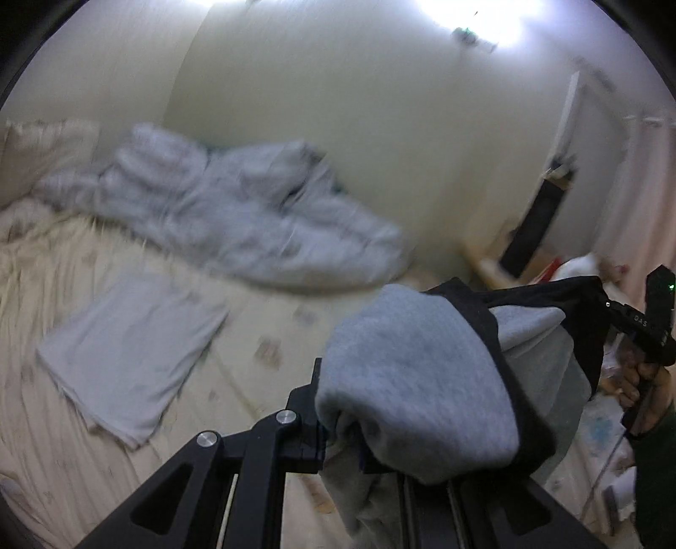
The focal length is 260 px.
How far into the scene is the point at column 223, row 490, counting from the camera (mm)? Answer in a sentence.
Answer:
The photo places the point at column 223, row 490 at a depth of 57 millimetres.
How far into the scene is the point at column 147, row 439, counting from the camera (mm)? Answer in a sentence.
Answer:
The photo places the point at column 147, row 439 at a depth of 248 millimetres.
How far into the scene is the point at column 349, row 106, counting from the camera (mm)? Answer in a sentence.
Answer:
The photo places the point at column 349, row 106 at a depth of 979 millimetres.
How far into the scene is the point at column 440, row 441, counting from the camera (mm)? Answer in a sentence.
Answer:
The photo places the point at column 440, row 441 at a depth of 53 millimetres.
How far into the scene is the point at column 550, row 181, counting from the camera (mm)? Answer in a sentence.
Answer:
The photo places the point at column 550, row 181 at a depth of 600 millimetres.
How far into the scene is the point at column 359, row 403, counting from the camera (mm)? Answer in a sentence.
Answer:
The photo places the point at column 359, row 403 at a depth of 62 millimetres.
